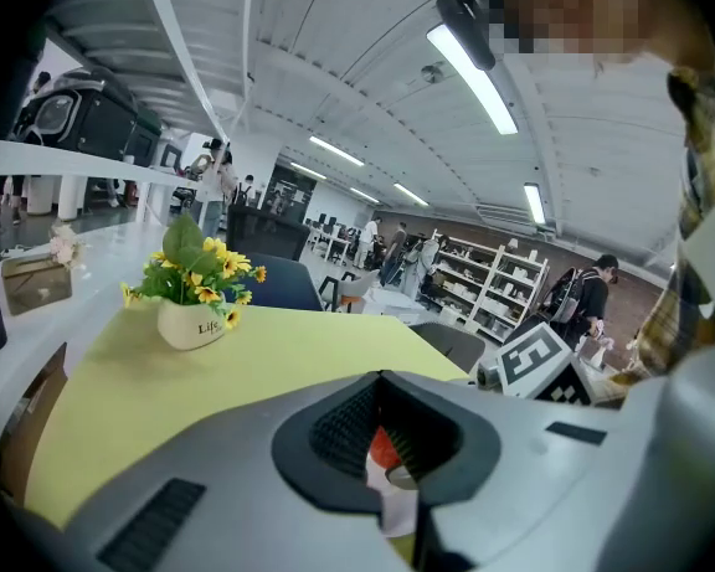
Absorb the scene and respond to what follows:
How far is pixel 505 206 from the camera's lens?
125.27 inches

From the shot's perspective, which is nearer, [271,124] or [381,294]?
[381,294]

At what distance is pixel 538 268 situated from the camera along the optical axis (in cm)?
282.5

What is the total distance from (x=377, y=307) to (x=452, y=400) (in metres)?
2.057

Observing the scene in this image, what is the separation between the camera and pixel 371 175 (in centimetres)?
445.2

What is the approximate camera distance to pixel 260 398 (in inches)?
9.32

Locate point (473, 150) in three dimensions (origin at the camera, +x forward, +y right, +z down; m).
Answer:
(2.157, 1.736, -2.076)

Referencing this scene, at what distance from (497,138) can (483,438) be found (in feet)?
10.085

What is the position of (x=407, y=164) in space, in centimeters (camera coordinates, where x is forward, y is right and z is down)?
(352.1, 105.2, -264.1)

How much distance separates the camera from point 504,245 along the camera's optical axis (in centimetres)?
353.2

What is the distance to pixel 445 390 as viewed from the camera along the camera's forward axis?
0.252 ft

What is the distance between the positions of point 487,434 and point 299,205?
542.3 cm

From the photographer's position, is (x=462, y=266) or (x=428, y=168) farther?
(x=462, y=266)

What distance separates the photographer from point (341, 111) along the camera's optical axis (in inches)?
95.34

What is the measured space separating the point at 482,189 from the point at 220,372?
455.1 cm

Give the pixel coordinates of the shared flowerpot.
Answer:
[193, 323]

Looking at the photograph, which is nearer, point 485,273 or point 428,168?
point 428,168

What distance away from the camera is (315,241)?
483.4 cm
